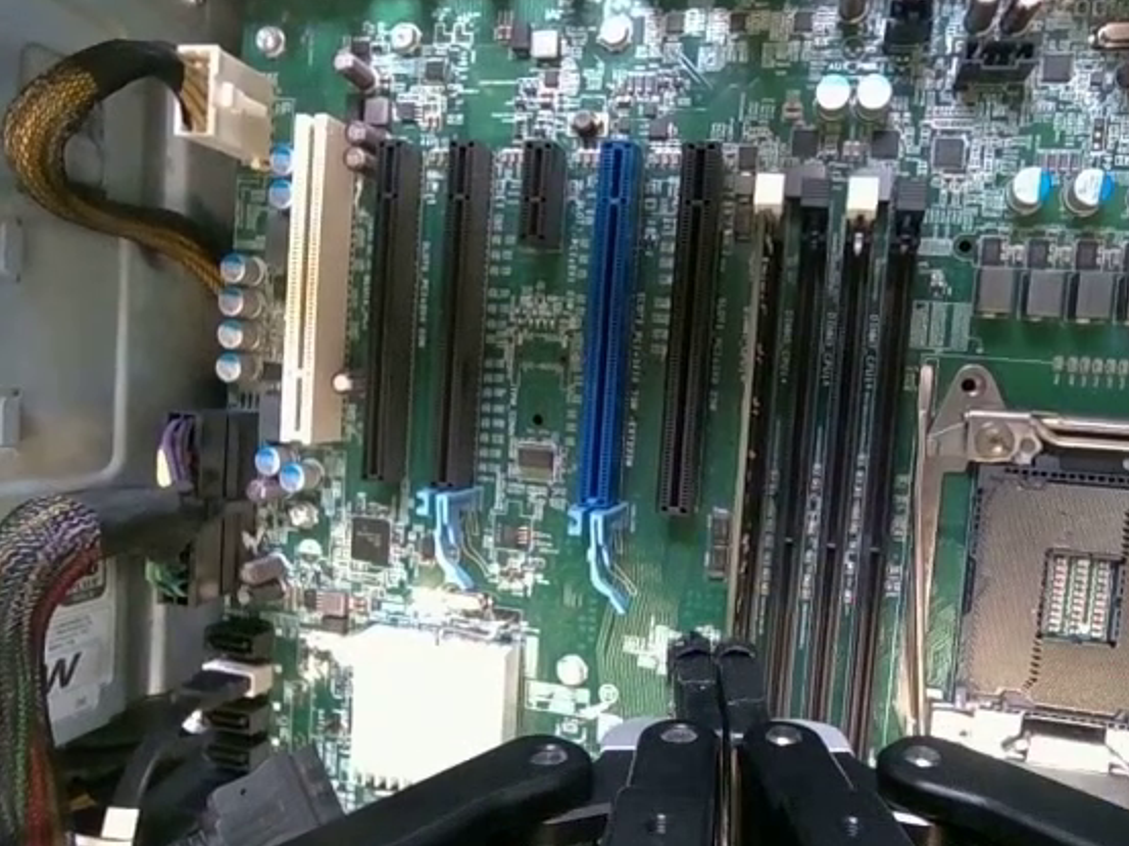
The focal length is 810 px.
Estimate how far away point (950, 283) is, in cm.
18.8
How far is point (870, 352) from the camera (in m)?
0.192
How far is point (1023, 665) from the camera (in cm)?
18.7
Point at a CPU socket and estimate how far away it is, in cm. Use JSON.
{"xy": [1087, 597], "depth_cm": 18.4}
